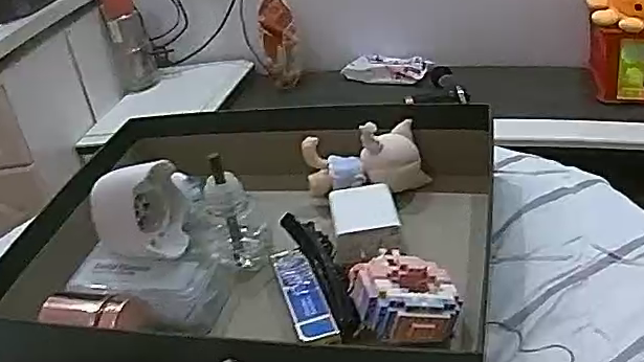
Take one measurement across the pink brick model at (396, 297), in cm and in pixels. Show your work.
True size ≈ 5.4 cm
Opposite edges: (351, 297), (459, 297)
Size in pixels = 459 - 351 = 108 px
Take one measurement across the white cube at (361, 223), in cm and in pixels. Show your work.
True size ≈ 3.8 cm
Opposite edges: (333, 228), (397, 219)
Size in pixels = √((397 - 333)² + (228 - 219)²) = 65 px
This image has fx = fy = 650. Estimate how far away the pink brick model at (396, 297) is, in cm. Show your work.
Depth = focal length · true size / size in pixels = 650 · 5.4 / 108 = 32.5 cm
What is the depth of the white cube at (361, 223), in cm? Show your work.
Depth = focal length · true size / size in pixels = 650 · 3.8 / 65 = 38.0 cm
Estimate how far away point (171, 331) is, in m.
0.353
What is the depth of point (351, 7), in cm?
138.5
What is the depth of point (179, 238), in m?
0.365
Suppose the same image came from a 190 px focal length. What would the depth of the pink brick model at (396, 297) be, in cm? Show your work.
Depth = focal length · true size / size in pixels = 190 · 5.4 / 108 = 9.5 cm
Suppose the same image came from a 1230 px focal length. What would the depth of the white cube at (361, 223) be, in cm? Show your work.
Depth = focal length · true size / size in pixels = 1230 · 3.8 / 65 = 71.9 cm
